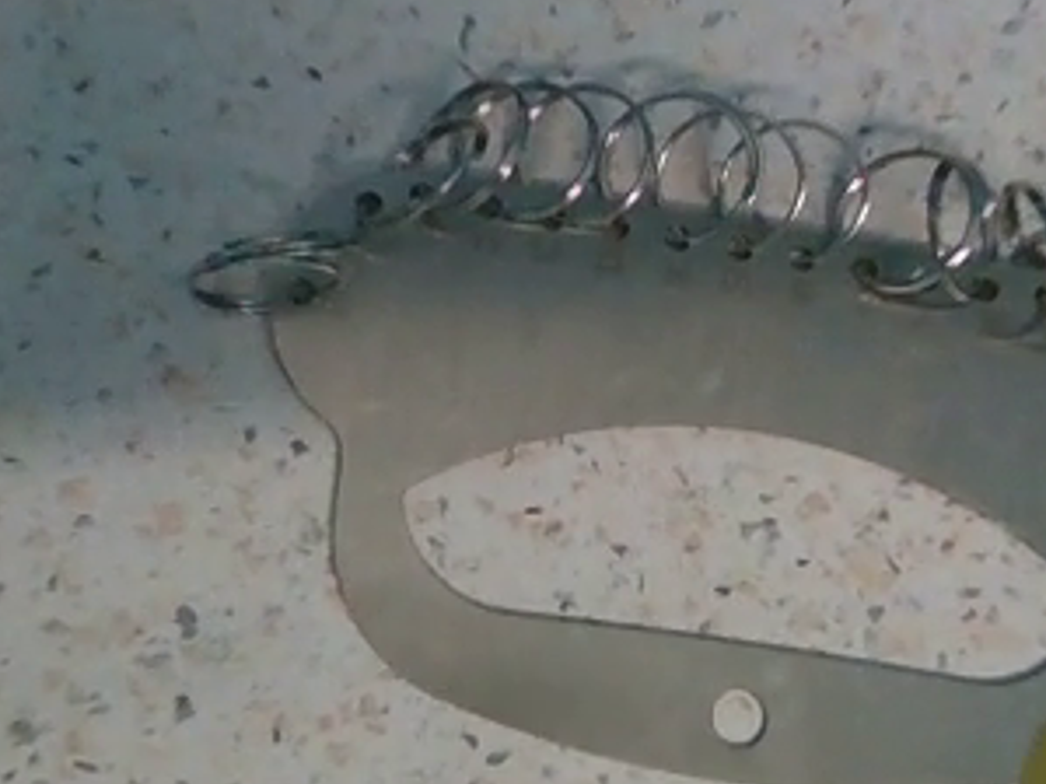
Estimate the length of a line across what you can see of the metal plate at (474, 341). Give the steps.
Actual size ≈ 8.0 cm
Opposite edges: (720, 779), (759, 248)
Size in pixels = √((759 − 720)² + (779 − 248)²) = 532 px
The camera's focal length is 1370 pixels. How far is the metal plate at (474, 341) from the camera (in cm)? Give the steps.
Distance = focal length × actual size ÷ size in pixels = 1370 × 8.0 ÷ 532 = 20.6 cm
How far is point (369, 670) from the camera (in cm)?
19.4
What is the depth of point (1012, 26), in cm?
23.2
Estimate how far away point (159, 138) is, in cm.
21.4
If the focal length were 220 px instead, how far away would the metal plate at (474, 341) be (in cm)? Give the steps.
Distance = focal length × actual size ÷ size in pixels = 220 × 8.0 ÷ 532 = 3.3 cm
